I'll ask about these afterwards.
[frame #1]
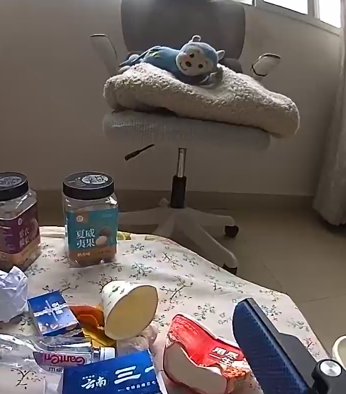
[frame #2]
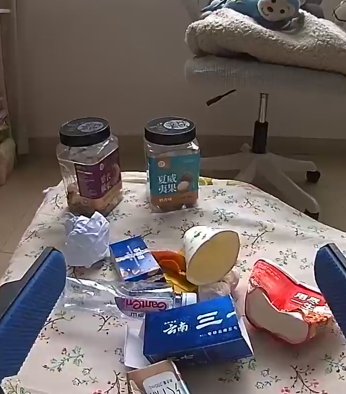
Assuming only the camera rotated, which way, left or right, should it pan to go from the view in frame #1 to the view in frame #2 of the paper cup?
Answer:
left
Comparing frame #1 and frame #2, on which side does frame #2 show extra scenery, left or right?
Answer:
left
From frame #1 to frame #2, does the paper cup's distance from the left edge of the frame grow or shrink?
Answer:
grow
